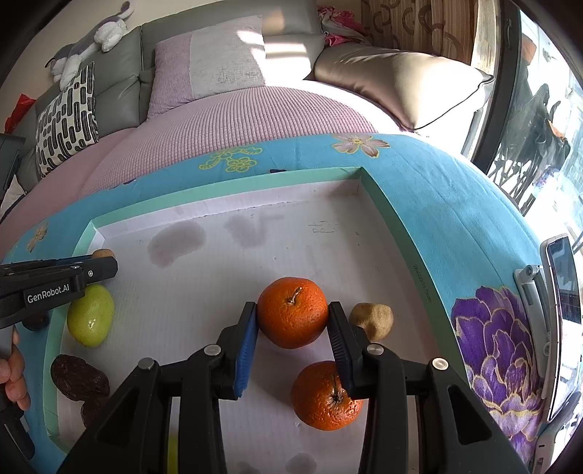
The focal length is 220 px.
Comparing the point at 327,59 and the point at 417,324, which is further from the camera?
the point at 327,59

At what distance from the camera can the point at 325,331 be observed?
0.128m

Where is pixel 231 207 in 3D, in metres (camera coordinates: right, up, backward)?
(-0.054, 0.039, -0.196)

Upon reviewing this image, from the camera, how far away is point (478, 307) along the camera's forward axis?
12.0 cm

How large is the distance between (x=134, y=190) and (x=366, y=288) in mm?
304

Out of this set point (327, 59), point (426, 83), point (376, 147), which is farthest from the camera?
point (327, 59)

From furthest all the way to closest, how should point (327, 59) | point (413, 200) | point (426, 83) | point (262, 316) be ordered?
1. point (327, 59)
2. point (426, 83)
3. point (413, 200)
4. point (262, 316)

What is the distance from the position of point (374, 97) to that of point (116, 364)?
24.30 inches

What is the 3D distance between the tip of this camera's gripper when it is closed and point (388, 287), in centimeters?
6.9

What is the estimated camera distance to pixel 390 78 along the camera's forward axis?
1.125ft

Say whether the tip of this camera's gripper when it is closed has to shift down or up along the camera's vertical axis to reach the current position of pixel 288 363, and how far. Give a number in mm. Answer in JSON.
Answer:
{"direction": "down", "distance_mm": 29}

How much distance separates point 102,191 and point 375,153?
1.376ft

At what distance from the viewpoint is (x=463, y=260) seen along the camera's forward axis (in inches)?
5.77

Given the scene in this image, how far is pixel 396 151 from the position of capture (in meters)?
0.258

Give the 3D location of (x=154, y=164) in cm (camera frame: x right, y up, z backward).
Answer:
(-23.2, 14.7, -31.1)

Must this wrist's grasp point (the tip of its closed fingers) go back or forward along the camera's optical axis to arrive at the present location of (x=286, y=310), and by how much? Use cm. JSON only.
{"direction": "back", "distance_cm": 2.4}

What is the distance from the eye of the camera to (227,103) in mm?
416

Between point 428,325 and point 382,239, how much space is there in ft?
0.247

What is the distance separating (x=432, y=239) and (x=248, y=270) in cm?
15.4

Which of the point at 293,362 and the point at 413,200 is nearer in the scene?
the point at 293,362

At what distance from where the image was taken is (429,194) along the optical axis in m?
0.201

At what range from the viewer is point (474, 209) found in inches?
7.22

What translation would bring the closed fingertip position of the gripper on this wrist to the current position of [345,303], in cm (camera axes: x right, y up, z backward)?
(3.5, 0.2, -1.0)

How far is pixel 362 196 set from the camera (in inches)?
7.51

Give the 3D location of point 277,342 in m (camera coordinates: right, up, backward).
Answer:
(-0.007, -0.047, -0.108)

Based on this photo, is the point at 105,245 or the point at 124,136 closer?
the point at 105,245

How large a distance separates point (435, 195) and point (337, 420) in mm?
227
